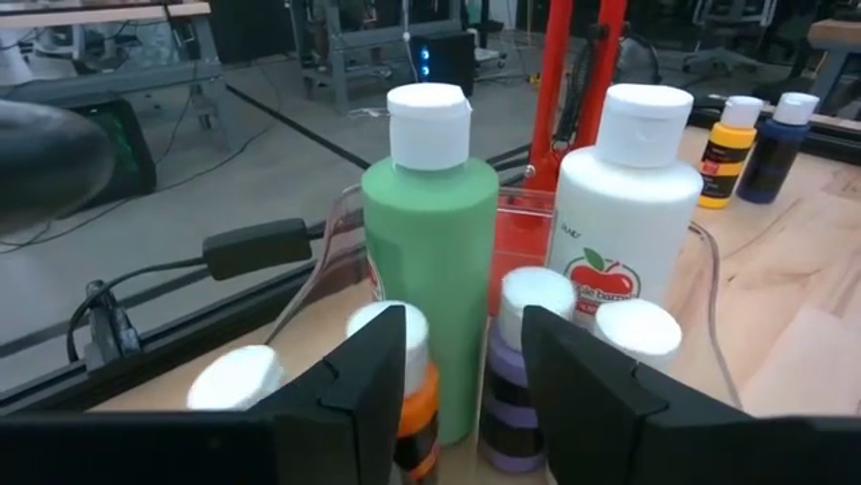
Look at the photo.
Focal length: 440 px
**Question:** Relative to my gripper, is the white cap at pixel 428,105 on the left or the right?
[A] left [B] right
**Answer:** [A] left

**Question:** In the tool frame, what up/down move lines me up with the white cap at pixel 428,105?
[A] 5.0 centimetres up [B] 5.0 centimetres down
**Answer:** [A] 5.0 centimetres up

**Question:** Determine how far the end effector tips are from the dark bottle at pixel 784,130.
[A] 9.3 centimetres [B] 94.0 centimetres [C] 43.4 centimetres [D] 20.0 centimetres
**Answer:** [C] 43.4 centimetres

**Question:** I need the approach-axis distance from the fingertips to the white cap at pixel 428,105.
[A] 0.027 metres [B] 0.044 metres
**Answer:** [B] 0.044 metres

